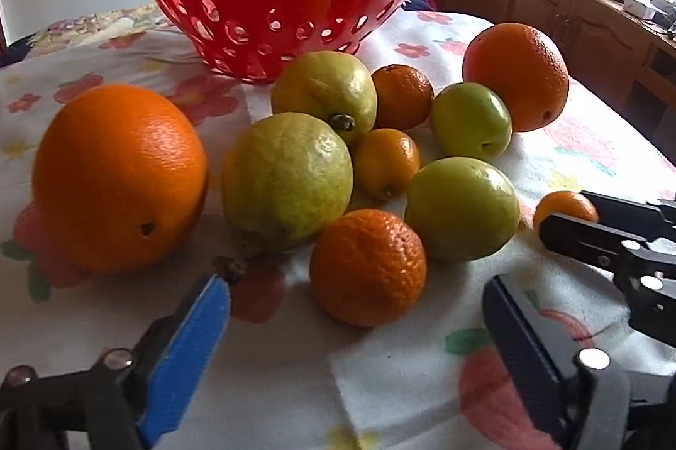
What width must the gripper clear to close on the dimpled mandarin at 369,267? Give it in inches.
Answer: About 1.7 in.
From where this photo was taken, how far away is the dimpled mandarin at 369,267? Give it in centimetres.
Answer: About 12.9 cm.
